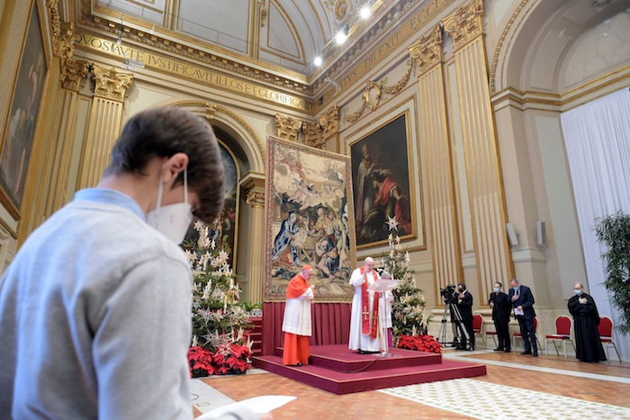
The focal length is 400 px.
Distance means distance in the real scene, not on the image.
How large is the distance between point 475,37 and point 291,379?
8.98m

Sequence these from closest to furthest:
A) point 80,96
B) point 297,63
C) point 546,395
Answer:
1. point 546,395
2. point 80,96
3. point 297,63

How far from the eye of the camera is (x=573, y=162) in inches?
364

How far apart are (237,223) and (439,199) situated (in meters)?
7.51

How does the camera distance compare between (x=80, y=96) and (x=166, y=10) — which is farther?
(x=166, y=10)

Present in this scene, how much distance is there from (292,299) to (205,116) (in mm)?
9303

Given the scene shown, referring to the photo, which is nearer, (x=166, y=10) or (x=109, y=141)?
(x=109, y=141)

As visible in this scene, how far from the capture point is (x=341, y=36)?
45.8 ft

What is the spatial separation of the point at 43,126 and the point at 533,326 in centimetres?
1136

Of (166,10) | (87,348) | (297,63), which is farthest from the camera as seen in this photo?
(297,63)

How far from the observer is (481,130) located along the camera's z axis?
9.50 metres

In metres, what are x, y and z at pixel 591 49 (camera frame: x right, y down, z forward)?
(6.52, -3.78, 9.44)

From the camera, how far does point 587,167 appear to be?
8.95m

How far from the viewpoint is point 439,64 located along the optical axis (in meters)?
10.8

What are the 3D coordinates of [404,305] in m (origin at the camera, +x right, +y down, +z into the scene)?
(1.79, 1.92, 8.03)

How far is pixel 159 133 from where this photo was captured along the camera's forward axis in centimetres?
80

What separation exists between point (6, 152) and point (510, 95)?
993cm

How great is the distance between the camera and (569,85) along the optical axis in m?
9.73

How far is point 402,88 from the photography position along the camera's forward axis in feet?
40.0

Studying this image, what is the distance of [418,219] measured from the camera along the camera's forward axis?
1093 cm

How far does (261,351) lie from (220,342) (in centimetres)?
180

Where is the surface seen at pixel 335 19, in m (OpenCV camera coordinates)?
(0.77, -7.24, 15.24)

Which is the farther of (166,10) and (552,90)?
(166,10)
